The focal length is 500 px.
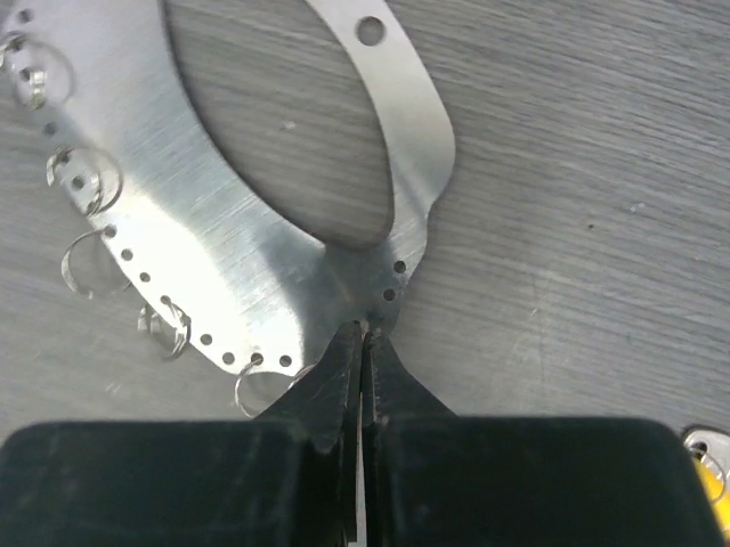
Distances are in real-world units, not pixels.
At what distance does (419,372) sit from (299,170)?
80 millimetres

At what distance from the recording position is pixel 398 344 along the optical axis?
170mm

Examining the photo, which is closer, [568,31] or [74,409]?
[568,31]

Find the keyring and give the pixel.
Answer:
(169, 327)

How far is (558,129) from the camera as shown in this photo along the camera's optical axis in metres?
0.158

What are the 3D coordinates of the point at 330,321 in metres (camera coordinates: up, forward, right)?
(-0.017, 0.169, -0.012)

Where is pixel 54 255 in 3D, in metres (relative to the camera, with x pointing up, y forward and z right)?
(0.006, 0.173, -0.108)

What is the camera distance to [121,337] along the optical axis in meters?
0.175

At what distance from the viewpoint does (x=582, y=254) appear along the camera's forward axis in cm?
16.3

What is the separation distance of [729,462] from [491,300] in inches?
4.01

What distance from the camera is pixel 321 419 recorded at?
80 millimetres

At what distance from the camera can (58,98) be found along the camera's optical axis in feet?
0.540

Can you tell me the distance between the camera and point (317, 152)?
0.535ft

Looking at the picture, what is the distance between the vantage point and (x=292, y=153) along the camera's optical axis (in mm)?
163

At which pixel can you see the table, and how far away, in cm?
(637, 171), 15.8 cm

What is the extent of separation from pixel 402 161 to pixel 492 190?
31mm

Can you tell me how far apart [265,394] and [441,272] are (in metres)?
0.076
